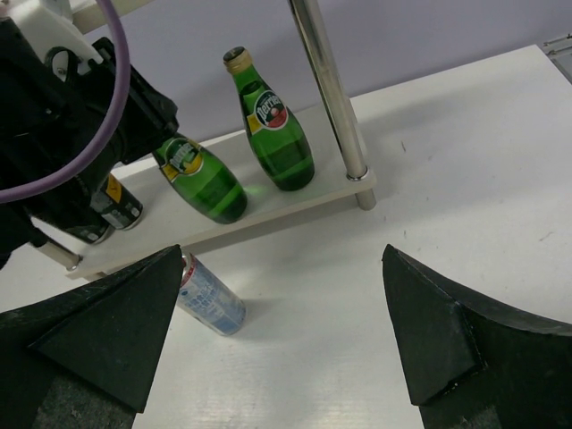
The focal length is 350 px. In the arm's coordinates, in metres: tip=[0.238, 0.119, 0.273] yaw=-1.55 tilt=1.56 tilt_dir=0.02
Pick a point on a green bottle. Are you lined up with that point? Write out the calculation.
Green bottle: pixel (279, 143)
Spot straight below the gripper: (389, 392)
Error right in the picture ≈ -0.064 m
Error up in the picture ≈ 0.242 m
Picture right, in the arm's axes = (cos(yaw), sin(yaw)) = (cos(-1.55), sin(-1.55)) = (0.021, -1.000)
Picture up, in the arm's axes = (-sin(yaw), cos(yaw)) = (1.000, 0.021)
Move = error right × picture right + error up × picture up = -0.064 × (0.021, -1.000) + 0.242 × (1.000, 0.021) = (0.241, 0.069) m
New position = tip + move = (0.238, 0.119) + (0.241, 0.069) = (0.479, 0.188) m
Length of the move = √(0.241² + 0.069²) = 0.251 m
Lined up (within 0.02 m)? 0.251 ≥ 0.02, so no
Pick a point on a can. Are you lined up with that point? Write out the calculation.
Can: pixel (206, 297)
Spot straight below the gripper: (389, 392)
Error right in the picture ≈ -0.169 m
Error up in the picture ≈ 0.090 m
Picture right, in the arm's axes = (cos(yaw), sin(yaw)) = (cos(-1.55), sin(-1.55)) = (0.021, -1.000)
Picture up, in the arm's axes = (-sin(yaw), cos(yaw)) = (1.000, 0.021)
Move = error right × picture right + error up × picture up = -0.169 × (0.021, -1.000) + 0.090 × (1.000, 0.021) = (0.086, 0.171) m
New position = tip + move = (0.238, 0.119) + (0.086, 0.171) = (0.324, 0.290) m
Length of the move = √(0.086² + 0.171²) = 0.191 m
Lined up (within 0.02 m)? 0.191 ≥ 0.02, so no
